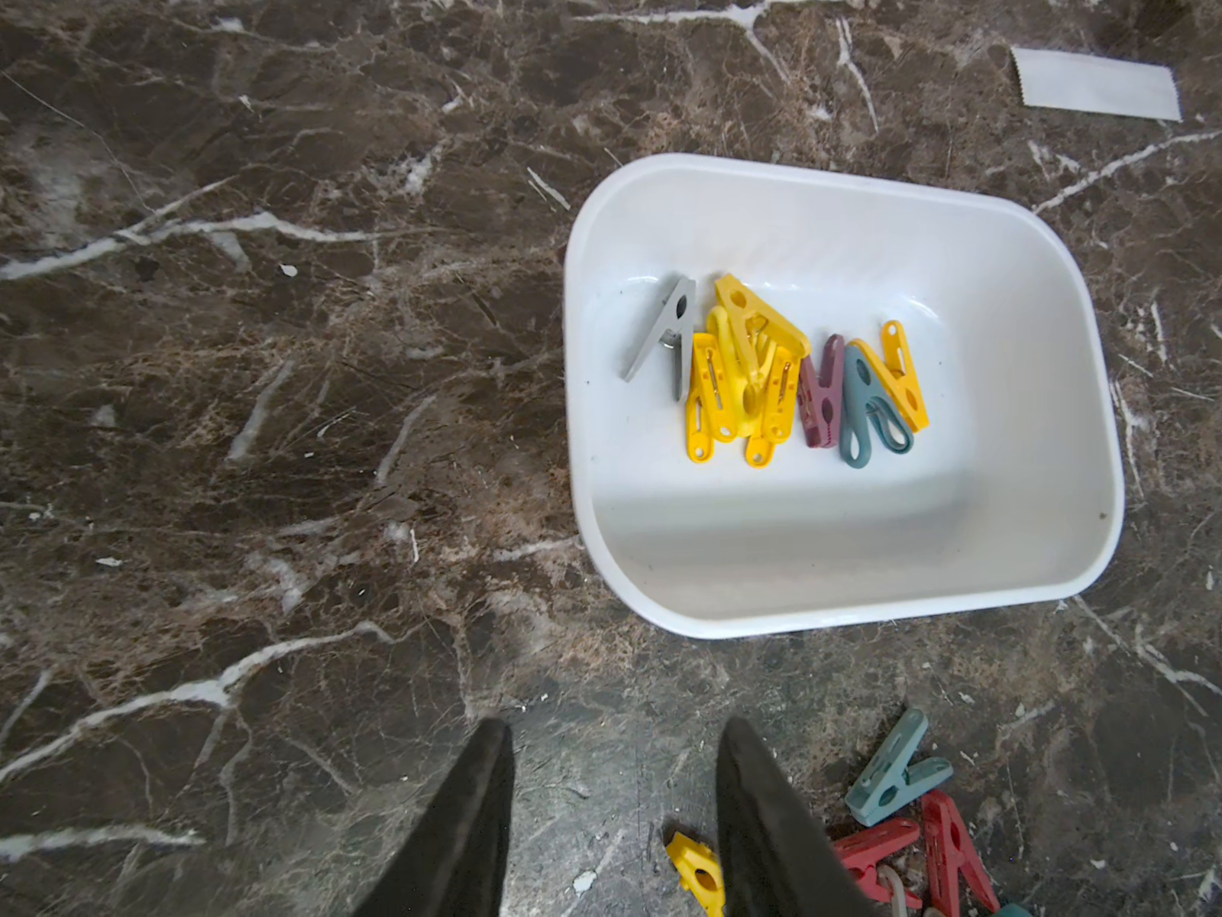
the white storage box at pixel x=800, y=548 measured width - 16.2 cm
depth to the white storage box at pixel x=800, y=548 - 24.9 cm
